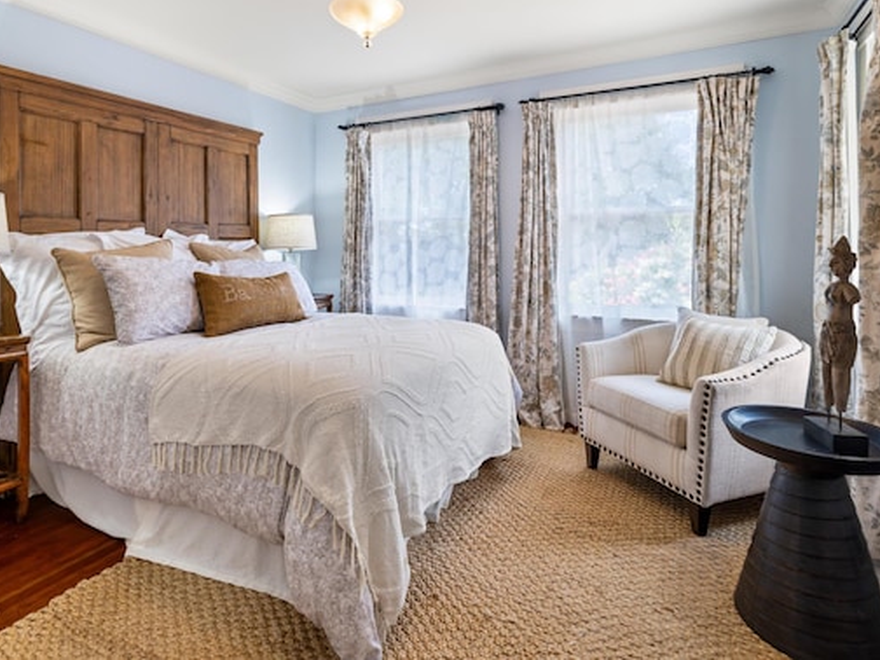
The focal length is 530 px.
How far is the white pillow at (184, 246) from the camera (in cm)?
319.7
